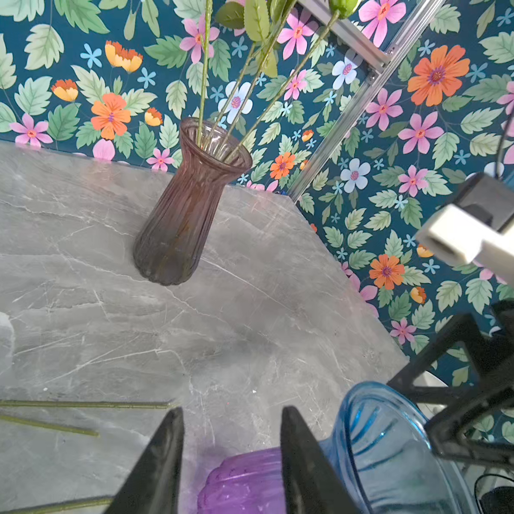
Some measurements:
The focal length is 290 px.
Please say if the ribbed brown vase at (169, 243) is on the left or right of the tool.
[A] right
[B] left
Answer: [B] left
What distance along the pointing axis separates the jaws from the ribbed brown vase?
[A] 200 millimetres
[B] 313 millimetres
Answer: [B] 313 millimetres
